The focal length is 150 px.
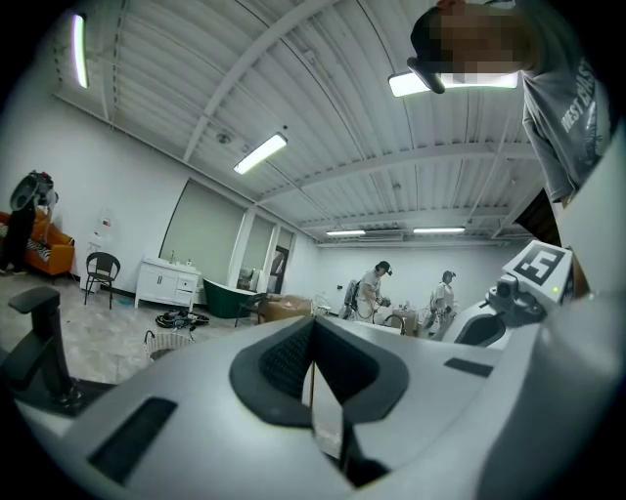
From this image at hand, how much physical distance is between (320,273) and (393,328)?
3.714m

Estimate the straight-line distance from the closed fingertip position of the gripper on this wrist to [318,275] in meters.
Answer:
5.440

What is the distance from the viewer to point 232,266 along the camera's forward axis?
3.286m

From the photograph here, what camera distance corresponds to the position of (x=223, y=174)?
9.097ft

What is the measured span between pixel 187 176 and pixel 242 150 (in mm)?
1461

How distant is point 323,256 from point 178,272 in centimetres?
455.3

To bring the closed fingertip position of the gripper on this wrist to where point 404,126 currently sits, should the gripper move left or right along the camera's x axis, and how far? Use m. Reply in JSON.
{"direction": "right", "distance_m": 1.076}

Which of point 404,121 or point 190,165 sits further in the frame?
point 190,165

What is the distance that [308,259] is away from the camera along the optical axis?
210.86 inches

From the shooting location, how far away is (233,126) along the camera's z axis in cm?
162.4

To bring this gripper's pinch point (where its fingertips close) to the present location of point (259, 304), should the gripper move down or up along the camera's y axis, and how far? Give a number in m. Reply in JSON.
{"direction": "down", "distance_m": 1.110}

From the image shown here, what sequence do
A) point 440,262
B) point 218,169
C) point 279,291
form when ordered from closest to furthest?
point 218,169 → point 440,262 → point 279,291

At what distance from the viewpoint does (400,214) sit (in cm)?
309.6

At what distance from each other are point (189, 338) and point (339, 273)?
4474mm

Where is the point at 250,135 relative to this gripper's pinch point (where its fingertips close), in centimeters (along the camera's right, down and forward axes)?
(-93.5, -172.2, 167.9)

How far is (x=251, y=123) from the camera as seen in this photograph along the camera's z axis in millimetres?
1591

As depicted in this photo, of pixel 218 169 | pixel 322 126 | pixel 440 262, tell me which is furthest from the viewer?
pixel 440 262

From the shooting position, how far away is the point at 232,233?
11.092ft

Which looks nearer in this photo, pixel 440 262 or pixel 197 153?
pixel 197 153

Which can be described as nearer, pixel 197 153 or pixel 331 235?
pixel 197 153

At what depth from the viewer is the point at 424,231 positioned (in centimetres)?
290.5

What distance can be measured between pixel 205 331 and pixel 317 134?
321.1 cm

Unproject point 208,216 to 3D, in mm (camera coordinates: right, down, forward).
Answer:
(-2341, -694, 2876)

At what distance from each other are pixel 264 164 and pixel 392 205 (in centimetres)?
277.2

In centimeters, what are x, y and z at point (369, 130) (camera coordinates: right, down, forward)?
(69.8, -146.5, 149.8)

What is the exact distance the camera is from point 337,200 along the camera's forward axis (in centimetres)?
329.1

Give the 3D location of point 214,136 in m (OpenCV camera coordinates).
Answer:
(-1.589, -1.795, 1.780)
